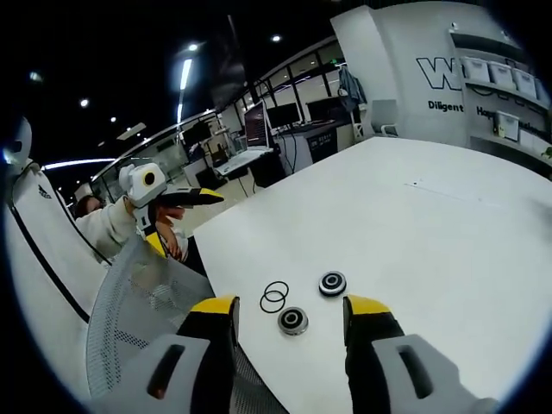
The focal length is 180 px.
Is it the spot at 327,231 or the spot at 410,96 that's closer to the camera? The spot at 327,231
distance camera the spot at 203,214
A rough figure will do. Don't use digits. Two hundred seventy-two centimetres
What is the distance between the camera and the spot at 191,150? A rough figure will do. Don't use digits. Three hundred fifty-one centimetres
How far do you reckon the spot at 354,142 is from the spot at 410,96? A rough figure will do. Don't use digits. One hundred fifteen centimetres
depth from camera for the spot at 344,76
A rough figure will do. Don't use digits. One hundred eighty-seven centimetres
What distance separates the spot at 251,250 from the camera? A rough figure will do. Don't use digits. Forty-two centimetres
